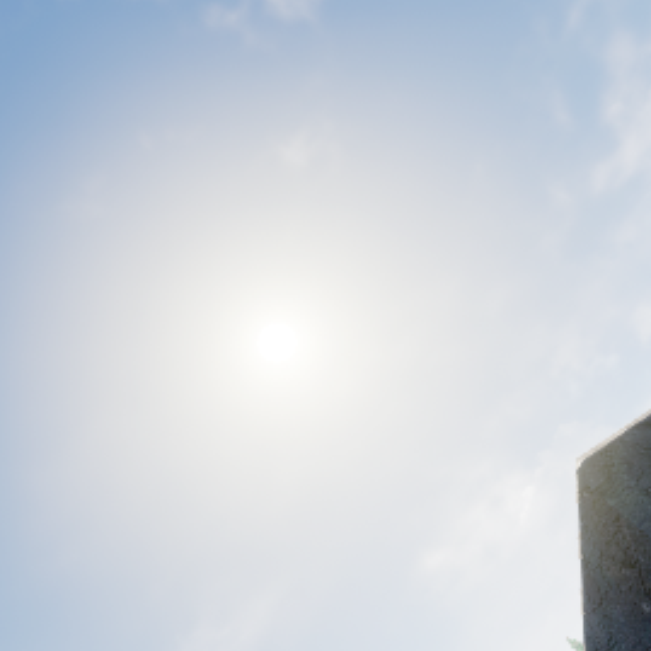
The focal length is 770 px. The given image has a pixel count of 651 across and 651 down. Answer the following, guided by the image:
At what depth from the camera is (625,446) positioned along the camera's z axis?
80.7 inches

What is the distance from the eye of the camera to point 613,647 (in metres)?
2.08

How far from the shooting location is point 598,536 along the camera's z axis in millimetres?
2006

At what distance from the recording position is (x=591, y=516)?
6.58ft
